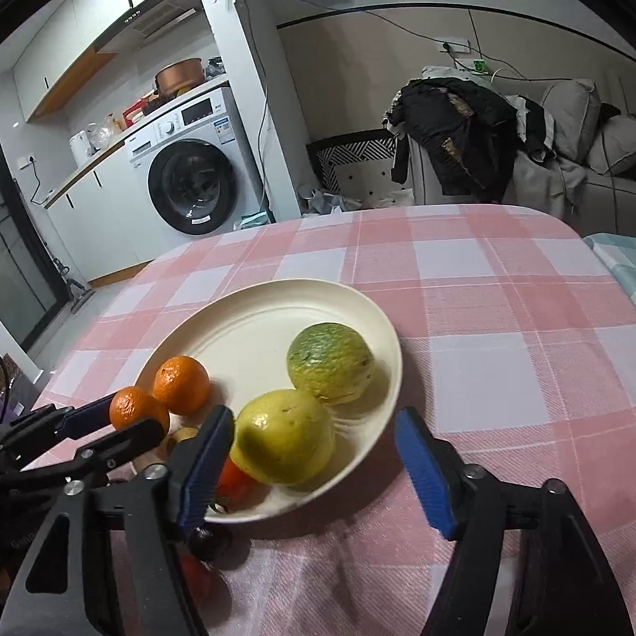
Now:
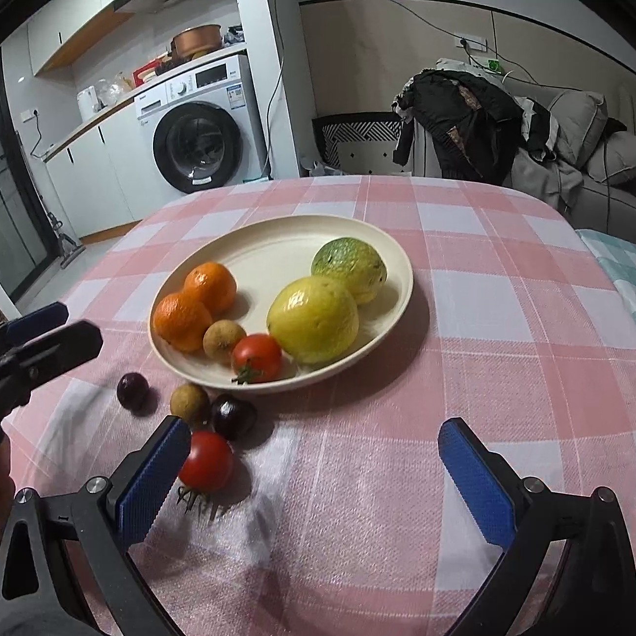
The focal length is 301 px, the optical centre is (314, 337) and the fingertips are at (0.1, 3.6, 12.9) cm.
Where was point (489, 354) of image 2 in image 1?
[495, 449]
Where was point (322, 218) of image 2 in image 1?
[304, 283]
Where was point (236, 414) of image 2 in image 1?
[208, 539]
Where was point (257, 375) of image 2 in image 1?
[224, 500]
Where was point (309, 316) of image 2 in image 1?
[269, 447]
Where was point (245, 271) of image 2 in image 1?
[224, 353]
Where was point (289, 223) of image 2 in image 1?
[270, 290]
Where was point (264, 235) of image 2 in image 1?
[245, 305]
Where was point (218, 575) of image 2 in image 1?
out of view
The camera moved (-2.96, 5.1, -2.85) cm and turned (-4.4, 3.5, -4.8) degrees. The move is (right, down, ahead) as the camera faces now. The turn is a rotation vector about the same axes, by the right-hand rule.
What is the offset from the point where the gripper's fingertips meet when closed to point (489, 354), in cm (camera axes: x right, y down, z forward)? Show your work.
Same point in image 1: (495, 449)
Lens distortion: too large to triangulate
Depth ≈ 18.5 cm
Right of the camera ≈ 12.2 cm
Down from the camera ≈ 1.2 cm
Offset = (right, down, depth) − fingertips = (12.2, 1.2, 18.5) − (0.1, 3.6, 12.9) = (12.1, -2.4, 5.6) cm
Between the fingers? no
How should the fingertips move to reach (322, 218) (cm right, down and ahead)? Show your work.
Same point in image 1: (304, 283)
Lens distortion: too large to triangulate
Depth ≈ 29.1 cm
Right of the camera ≈ 0.8 cm
Down from the camera ≈ -12.2 cm
Offset = (right, down, depth) − fingertips = (0.8, -12.2, 29.1) − (0.1, 3.6, 12.9) = (0.7, -15.8, 16.2) cm
Between the fingers? no
